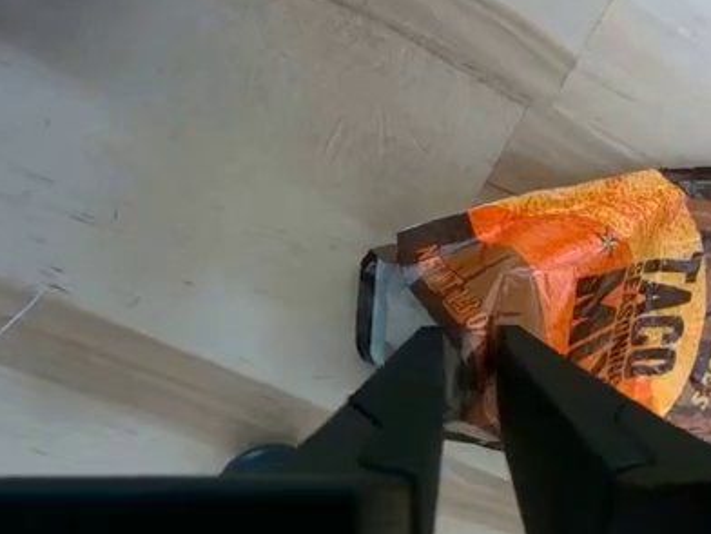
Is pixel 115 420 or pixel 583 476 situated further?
pixel 115 420

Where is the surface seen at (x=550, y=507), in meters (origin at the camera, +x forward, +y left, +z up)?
(0.072, -0.024, -0.030)

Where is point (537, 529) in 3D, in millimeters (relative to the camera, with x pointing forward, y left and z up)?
(78, -25, -36)

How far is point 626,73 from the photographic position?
0.421 ft

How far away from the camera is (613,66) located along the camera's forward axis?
0.128 meters

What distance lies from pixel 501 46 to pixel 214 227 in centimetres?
7.4

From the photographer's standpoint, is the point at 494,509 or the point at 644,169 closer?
the point at 644,169

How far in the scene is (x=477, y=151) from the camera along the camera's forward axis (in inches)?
5.16

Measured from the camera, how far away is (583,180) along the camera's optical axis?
13.4 cm

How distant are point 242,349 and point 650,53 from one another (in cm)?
11.6

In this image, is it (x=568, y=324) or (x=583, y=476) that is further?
(x=568, y=324)

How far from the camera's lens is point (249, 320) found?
138mm

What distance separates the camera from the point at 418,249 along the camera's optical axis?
111 millimetres

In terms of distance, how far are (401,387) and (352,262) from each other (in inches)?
2.34

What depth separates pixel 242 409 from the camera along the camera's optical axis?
0.143m

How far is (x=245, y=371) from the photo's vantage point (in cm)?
14.1

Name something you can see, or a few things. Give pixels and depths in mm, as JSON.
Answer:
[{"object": "pouch", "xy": [646, 304], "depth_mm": 124}]

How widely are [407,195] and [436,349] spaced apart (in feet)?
0.160
